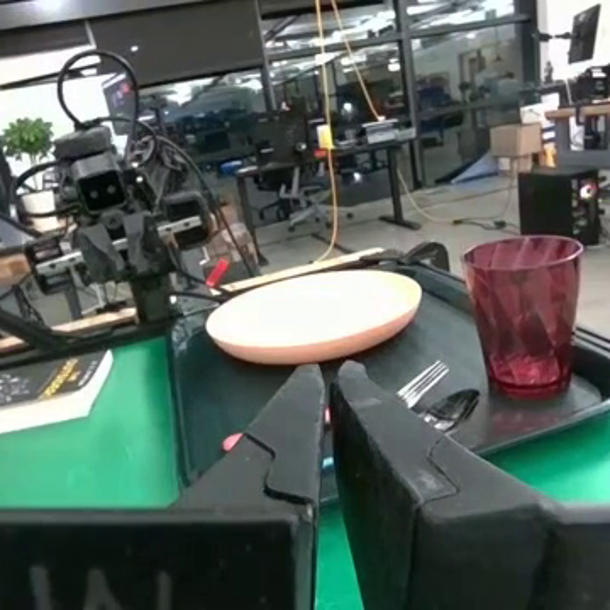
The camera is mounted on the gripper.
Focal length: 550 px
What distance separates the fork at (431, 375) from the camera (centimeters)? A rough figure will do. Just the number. 49
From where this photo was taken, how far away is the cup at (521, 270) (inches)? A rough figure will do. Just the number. 16
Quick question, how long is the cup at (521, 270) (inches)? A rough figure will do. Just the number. 5
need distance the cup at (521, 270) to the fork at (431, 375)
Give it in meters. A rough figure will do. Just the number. 0.14
